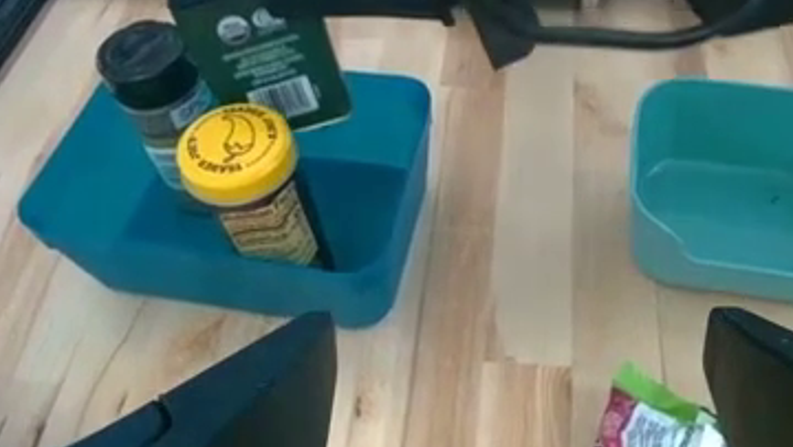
Prompt: is the dark-lidded jar at pixel (150, 80) on the right or left of the robot hand in this shot?
Response: left

Prompt: Looking at the image, are the gripper's fingertips to the left or to the right of the yellow-lidded jar at pixel (234, 144)?
Response: right

Prompt: hey, is the blue tray at pixel (98, 210) to the right of the gripper right now? Reply YES or NO.
Response: NO

Prompt: For the blue tray at pixel (98, 210) to reach the dark-lidded jar at pixel (150, 80), which vertical direction in the image does it need to move?
Response: up

